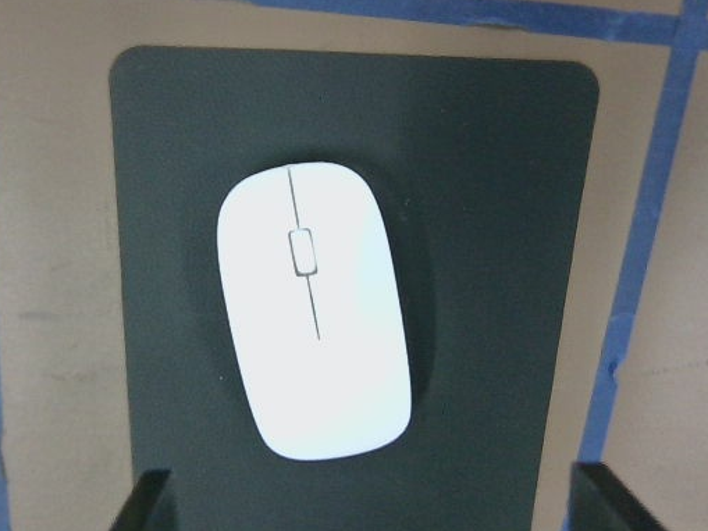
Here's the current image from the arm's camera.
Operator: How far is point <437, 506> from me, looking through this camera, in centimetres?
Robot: approx. 27.1 cm
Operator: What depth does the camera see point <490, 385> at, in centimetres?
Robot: approx. 25.6 cm
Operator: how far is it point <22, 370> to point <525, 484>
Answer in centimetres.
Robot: approx. 20.3 cm
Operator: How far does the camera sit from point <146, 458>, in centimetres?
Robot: approx. 25.3 cm
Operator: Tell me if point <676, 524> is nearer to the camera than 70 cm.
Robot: yes
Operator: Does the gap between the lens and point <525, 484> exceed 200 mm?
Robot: yes
